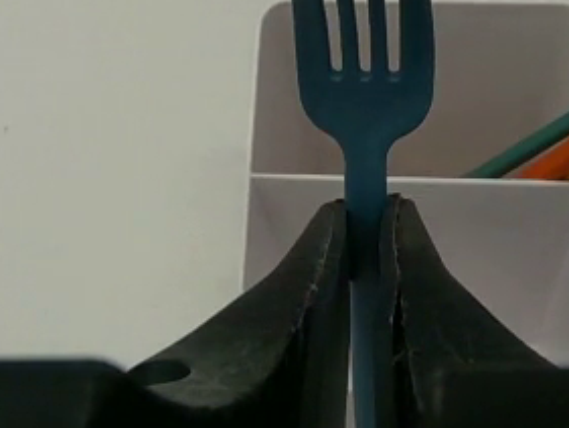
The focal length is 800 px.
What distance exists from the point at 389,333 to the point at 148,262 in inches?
10.35

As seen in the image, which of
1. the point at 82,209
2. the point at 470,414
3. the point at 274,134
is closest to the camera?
the point at 470,414

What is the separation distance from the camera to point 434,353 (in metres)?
0.082

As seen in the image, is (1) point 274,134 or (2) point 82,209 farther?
(2) point 82,209

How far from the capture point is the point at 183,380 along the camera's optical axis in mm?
71

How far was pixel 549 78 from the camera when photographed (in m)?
0.226

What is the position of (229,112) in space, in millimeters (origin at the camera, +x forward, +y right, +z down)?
(381, -25, -48)

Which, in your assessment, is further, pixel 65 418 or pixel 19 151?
pixel 19 151

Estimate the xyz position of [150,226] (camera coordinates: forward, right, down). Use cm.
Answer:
(35.4, -5.6, 0.4)

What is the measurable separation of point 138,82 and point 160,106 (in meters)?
0.021

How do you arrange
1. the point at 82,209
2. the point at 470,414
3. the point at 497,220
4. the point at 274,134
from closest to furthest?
the point at 470,414
the point at 497,220
the point at 274,134
the point at 82,209

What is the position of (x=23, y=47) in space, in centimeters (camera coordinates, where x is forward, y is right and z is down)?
(42.2, -13.2, -8.6)

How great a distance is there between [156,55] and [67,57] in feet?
0.149

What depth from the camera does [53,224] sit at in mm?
362

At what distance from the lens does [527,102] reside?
0.773ft

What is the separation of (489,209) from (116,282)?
180 mm

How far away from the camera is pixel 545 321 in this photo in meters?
0.232

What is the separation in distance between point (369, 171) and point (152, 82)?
282mm

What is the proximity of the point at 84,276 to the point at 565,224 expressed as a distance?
20.8 centimetres

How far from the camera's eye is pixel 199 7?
0.422m

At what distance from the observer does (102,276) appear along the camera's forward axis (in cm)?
34.5

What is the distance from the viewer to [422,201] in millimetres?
214

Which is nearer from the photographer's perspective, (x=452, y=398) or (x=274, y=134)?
(x=452, y=398)
